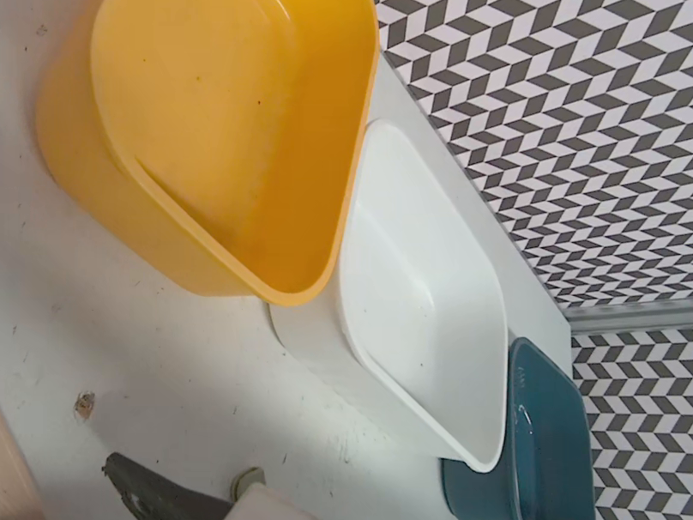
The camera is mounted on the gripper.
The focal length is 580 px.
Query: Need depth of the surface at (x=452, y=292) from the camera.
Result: Roughly 54.8 cm.
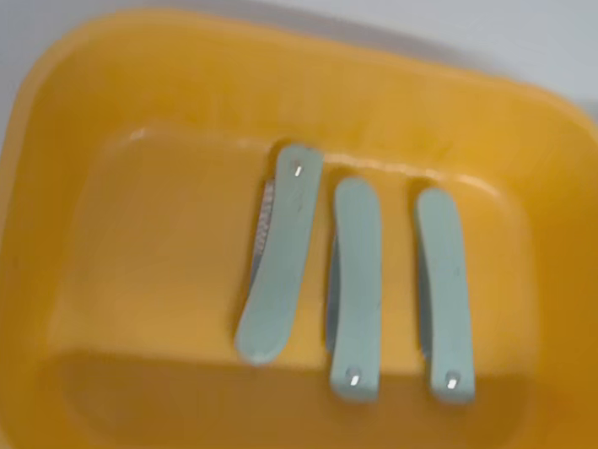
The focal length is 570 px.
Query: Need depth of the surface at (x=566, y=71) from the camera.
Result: Roughly 35.3 cm.
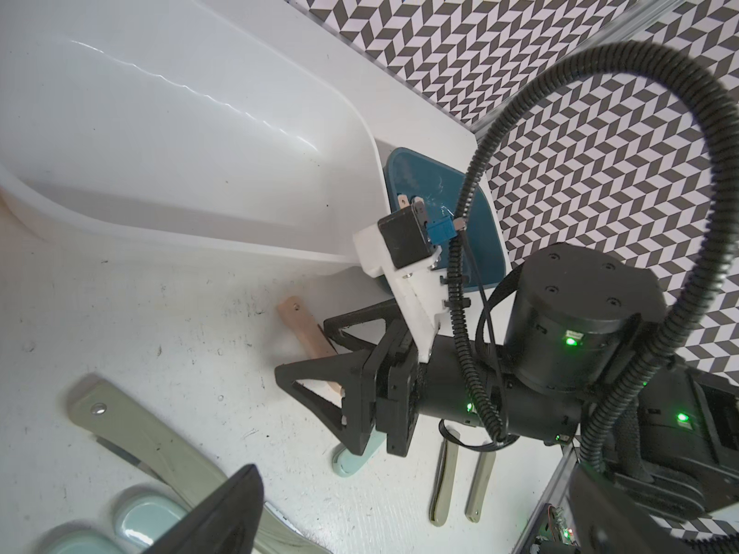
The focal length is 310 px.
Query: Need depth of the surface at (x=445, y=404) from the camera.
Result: Roughly 19.4 cm.
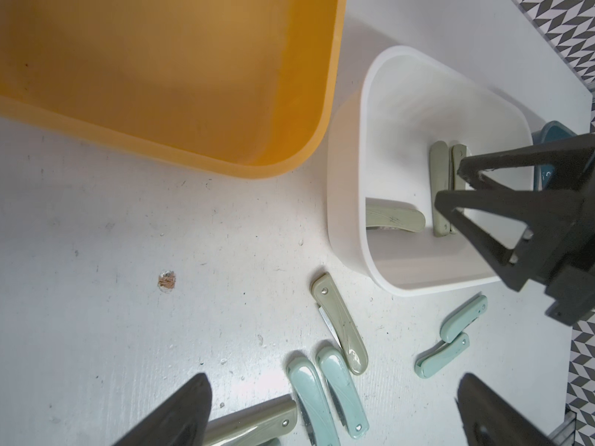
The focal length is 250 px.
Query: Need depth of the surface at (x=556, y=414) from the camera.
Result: Roughly 46.7 cm.
